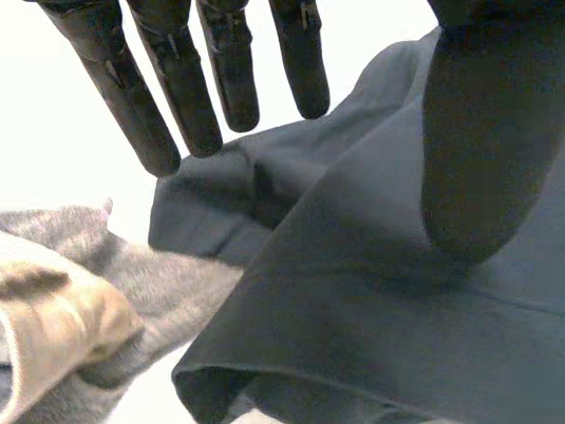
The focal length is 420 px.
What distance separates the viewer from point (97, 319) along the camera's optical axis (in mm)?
185

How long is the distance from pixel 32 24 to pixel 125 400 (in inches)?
20.71

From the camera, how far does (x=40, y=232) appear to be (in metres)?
0.27

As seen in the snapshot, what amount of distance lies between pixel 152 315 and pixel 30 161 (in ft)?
1.42

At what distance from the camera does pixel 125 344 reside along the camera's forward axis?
22.2cm

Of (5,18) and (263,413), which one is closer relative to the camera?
(263,413)

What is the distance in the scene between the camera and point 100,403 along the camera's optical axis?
0.21 m

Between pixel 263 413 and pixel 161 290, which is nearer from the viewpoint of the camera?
pixel 263 413

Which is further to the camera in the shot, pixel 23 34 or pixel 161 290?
pixel 23 34

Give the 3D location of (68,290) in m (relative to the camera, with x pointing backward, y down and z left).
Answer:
(-0.176, 0.033, 0.090)

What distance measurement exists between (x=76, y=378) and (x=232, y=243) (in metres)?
0.12

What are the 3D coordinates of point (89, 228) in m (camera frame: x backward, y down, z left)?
(-0.283, 0.011, 0.130)

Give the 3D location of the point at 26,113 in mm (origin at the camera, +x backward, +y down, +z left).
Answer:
(-557, -131, 337)

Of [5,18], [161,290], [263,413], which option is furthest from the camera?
[5,18]

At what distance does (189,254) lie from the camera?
0.29m

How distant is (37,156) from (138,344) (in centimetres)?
45.8

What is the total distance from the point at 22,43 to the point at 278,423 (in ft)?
1.88

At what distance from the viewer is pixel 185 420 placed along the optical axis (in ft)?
0.63

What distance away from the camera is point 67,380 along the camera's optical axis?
0.20 m

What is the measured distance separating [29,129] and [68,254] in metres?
0.38

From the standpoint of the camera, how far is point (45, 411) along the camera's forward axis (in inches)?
7.83

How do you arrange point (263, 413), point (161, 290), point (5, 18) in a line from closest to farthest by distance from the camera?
point (263, 413), point (161, 290), point (5, 18)

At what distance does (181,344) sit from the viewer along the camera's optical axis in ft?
0.77
